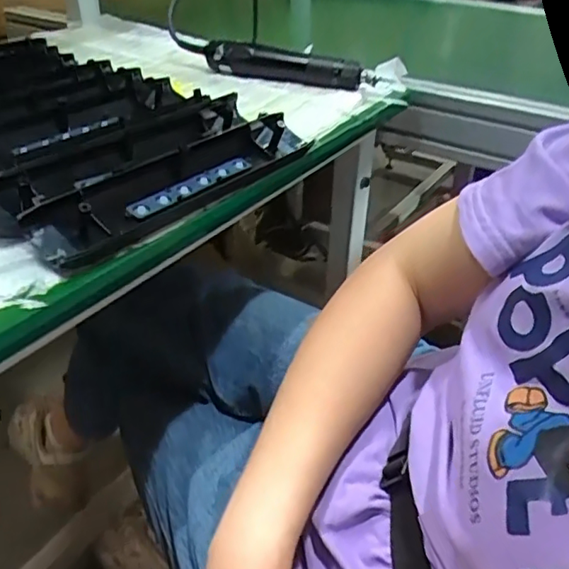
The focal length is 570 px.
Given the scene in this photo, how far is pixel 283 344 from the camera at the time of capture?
1.790ft

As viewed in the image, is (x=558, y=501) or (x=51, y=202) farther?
(x=51, y=202)

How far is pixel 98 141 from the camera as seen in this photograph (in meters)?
0.455

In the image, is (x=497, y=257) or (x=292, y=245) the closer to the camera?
(x=497, y=257)

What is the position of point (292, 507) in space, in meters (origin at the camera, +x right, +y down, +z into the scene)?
(0.005, 0.128, 0.325)

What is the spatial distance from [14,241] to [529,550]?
34.0 centimetres

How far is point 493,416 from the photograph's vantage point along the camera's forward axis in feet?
0.852

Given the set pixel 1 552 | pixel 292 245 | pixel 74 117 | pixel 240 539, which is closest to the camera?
pixel 240 539

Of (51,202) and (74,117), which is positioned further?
(74,117)

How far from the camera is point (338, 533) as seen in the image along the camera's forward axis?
0.344 metres

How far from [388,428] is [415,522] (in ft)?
0.212

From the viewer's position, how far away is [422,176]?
2107mm

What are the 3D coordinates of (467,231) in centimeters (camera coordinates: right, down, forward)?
(10.0, -2.9, 31.1)

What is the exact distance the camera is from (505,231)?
29.0cm

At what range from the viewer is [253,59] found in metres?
0.651

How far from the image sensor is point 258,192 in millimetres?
496

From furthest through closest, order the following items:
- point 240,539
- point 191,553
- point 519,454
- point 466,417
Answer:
point 191,553 → point 240,539 → point 466,417 → point 519,454

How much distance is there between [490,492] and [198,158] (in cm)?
34.3

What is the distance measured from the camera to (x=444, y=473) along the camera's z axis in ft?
0.947

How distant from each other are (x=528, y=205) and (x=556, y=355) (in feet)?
0.269

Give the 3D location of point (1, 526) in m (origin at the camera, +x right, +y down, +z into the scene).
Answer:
(-0.585, 0.500, 1.175)

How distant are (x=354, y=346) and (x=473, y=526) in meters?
0.148

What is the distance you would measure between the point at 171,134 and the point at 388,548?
36.6cm
